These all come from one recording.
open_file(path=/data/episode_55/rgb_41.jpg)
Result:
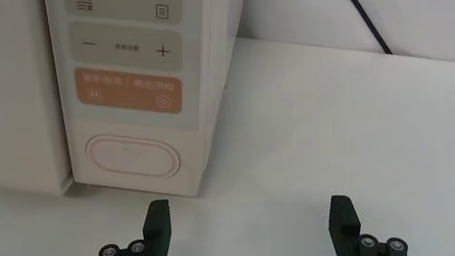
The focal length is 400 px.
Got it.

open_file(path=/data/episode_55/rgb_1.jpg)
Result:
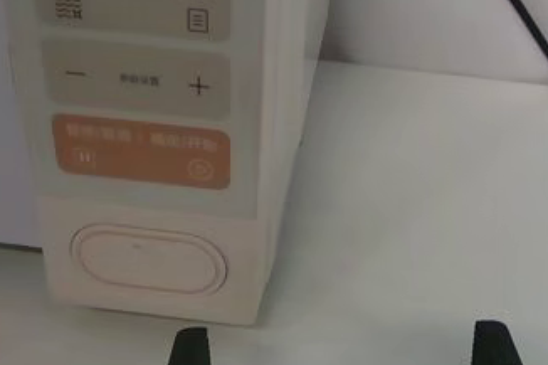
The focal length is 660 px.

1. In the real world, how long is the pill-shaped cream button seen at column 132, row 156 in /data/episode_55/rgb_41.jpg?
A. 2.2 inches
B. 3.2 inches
A
